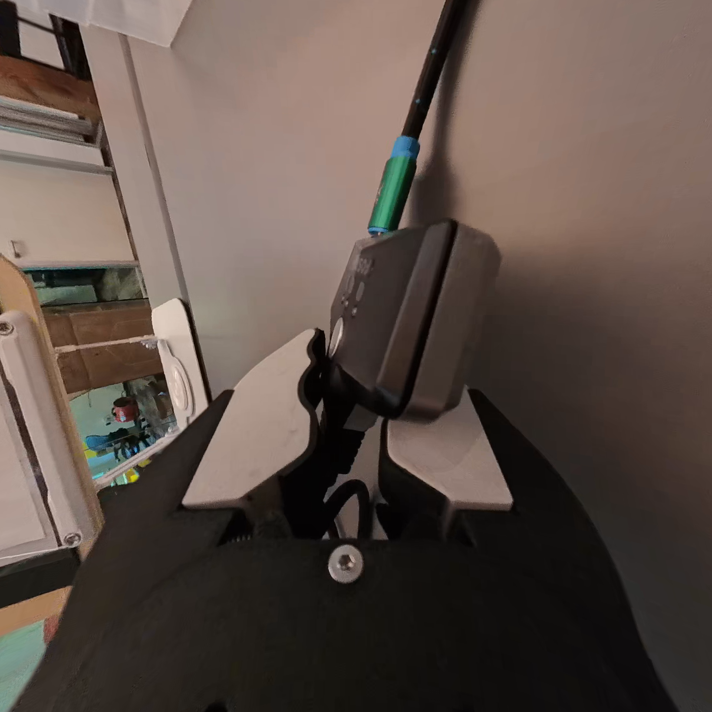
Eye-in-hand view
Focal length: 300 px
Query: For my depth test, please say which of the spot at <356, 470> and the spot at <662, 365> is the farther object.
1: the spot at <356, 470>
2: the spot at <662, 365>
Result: 1
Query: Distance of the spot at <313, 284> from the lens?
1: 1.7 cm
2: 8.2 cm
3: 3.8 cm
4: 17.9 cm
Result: 4
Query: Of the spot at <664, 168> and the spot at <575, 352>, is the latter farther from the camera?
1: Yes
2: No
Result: 1
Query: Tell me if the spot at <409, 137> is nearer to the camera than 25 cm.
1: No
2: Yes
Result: 2
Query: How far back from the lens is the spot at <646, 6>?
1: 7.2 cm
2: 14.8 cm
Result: 1
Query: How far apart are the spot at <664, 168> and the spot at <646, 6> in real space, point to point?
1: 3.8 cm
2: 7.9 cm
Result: 1
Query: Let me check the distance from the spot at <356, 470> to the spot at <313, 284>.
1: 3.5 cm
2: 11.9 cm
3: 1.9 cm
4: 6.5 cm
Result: 2
